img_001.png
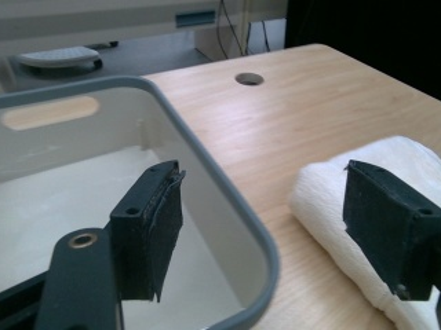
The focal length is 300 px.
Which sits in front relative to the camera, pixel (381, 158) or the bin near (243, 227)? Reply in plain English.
The bin near (243, 227) sits closer.
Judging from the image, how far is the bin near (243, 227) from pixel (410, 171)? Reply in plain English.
Around 196 mm.
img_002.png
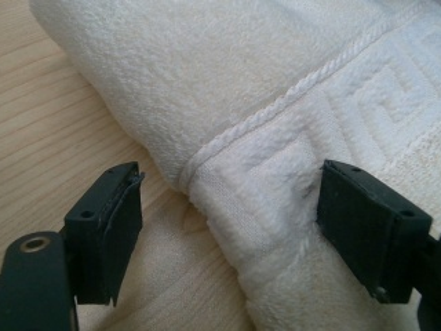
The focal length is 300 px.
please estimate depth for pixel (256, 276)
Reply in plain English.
Depth: 84 mm.
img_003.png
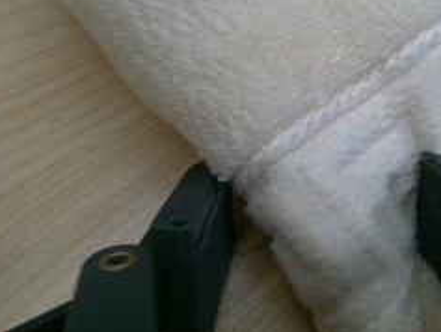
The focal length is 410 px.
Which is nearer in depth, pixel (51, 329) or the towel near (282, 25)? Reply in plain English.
Pixel (51, 329) is nearer.
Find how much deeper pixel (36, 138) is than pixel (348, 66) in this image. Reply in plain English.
Estimated 28 mm.
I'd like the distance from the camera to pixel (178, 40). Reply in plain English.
The depth is 85 mm.
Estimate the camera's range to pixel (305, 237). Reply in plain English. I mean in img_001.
It's roughly 273 mm from the lens.
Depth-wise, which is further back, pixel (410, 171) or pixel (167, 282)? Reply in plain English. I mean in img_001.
That would be pixel (410, 171).
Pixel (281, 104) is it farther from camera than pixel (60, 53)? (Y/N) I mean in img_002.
N
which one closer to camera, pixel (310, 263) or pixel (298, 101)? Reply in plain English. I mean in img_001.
Pixel (310, 263), it seems.
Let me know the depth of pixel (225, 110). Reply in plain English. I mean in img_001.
Somewhere near 433 mm.
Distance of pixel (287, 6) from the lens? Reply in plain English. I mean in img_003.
Approximately 91 mm.
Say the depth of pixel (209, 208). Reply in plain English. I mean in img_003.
I'd estimate 78 mm.
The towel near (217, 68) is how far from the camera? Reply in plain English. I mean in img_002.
I'd say 89 mm.
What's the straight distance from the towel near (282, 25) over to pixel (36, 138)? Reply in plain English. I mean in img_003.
It comes to 73 mm.
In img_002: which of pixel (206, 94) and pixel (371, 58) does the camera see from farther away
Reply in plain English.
Pixel (371, 58) lies farther out.
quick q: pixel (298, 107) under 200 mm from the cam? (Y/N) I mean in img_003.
Y
